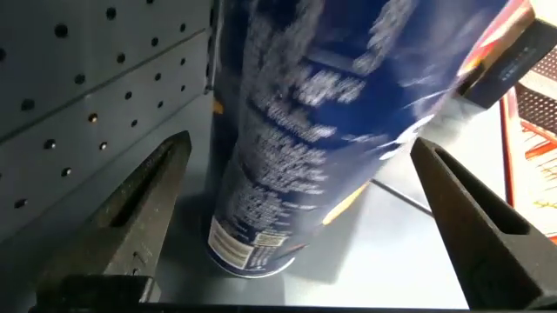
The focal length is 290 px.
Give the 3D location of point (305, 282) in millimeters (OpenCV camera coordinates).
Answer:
(15, 66, 153)

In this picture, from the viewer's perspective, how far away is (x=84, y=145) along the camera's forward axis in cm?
16.0

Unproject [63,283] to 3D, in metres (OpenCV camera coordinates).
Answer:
(-0.049, 0.028, 0.064)

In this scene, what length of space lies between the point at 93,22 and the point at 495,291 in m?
0.186

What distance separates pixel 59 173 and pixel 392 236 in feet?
0.663

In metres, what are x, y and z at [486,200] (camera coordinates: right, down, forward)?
(0.067, 0.013, 0.090)

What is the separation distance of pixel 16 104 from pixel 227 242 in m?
0.107

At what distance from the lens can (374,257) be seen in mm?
174

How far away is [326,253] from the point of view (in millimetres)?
167

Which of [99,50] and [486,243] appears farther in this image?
[99,50]

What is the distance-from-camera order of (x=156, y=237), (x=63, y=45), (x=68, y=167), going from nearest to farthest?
1. (x=156, y=237)
2. (x=63, y=45)
3. (x=68, y=167)

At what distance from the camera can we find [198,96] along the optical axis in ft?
0.810

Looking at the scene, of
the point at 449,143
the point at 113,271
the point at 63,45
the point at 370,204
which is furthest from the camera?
the point at 449,143

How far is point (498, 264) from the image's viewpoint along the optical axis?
0.250 ft

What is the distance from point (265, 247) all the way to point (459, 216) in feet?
0.230

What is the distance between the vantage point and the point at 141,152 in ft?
0.638

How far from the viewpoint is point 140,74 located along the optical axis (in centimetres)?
17.5

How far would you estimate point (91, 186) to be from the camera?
6.67 inches

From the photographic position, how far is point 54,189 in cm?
15.3

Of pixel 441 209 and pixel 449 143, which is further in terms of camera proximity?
pixel 449 143

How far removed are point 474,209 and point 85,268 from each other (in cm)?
10.8

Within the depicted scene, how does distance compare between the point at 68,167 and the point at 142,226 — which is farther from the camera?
the point at 68,167

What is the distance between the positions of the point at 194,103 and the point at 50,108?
0.114 m
